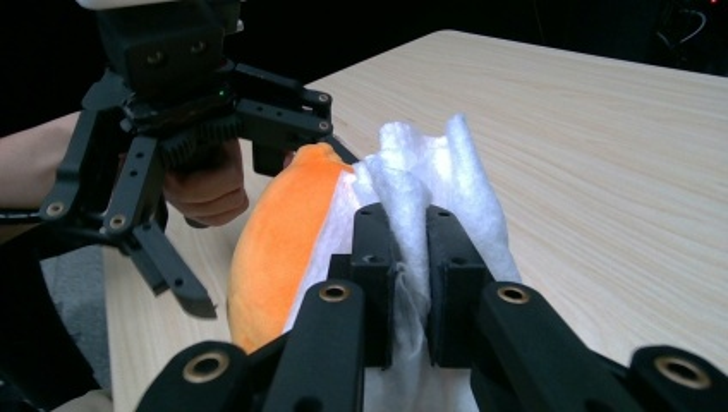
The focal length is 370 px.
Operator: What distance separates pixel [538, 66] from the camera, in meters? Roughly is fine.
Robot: 0.48 meters.
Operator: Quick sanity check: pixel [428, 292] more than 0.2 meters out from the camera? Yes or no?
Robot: No.
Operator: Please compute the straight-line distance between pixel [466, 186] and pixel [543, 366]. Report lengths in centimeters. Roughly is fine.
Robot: 9 centimeters.
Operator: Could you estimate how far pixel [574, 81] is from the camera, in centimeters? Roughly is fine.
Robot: 43 centimeters.
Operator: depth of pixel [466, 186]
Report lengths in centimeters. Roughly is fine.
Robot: 13 centimeters.
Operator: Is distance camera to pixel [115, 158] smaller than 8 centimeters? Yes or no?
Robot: No.
